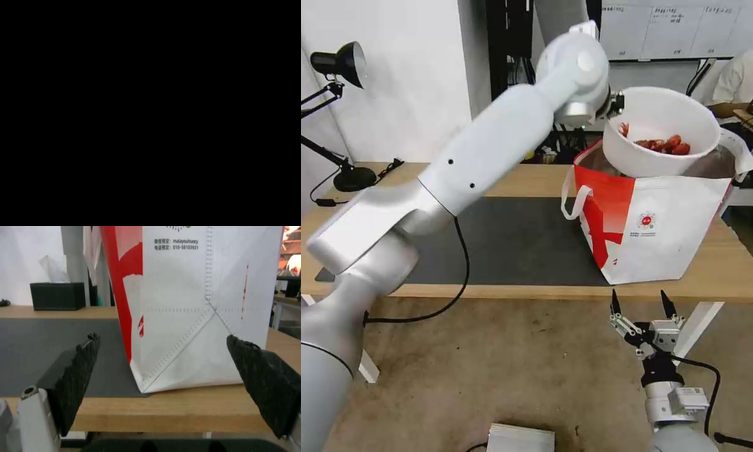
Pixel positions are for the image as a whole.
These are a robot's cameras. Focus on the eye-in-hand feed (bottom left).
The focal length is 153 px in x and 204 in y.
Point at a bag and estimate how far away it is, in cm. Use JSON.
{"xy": [201, 307], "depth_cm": 19.8}
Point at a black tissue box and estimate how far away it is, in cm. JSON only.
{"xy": [58, 295], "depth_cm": 70.2}
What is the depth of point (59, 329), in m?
0.487
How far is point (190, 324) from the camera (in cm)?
20.1
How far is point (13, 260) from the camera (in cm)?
78.1
